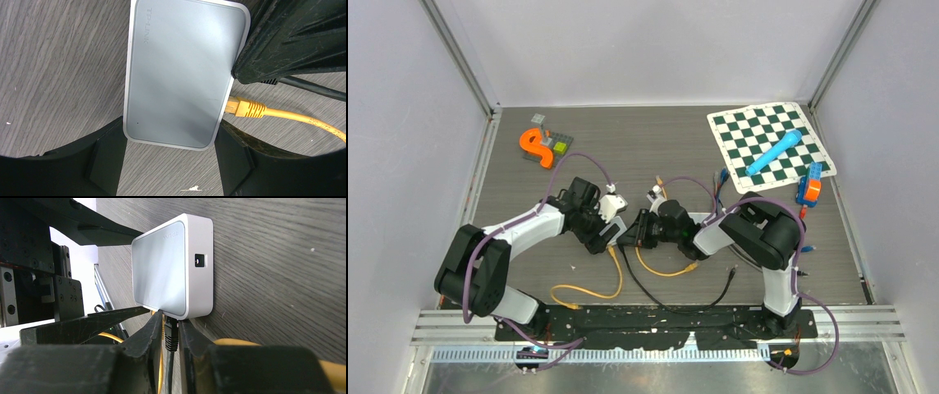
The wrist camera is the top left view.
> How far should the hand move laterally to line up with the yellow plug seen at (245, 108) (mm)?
Right by 56 mm.
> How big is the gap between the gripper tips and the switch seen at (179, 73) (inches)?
About 2.0 in.
